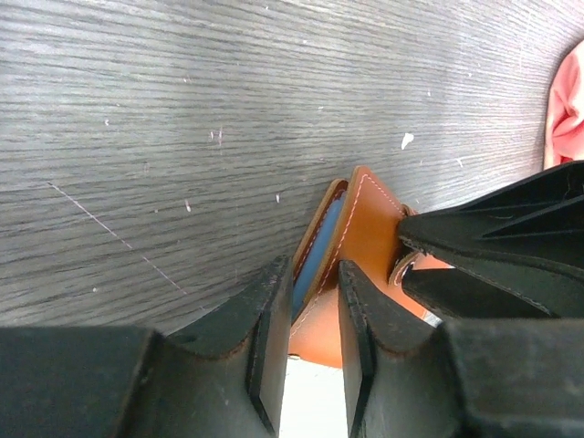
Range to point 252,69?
It's 12.2 centimeters away.
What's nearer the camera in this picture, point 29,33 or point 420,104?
Point 29,33 is the nearer one.
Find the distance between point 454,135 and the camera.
Depth: 22.1 centimeters.
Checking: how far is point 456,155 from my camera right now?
Approximately 22.8 centimeters.
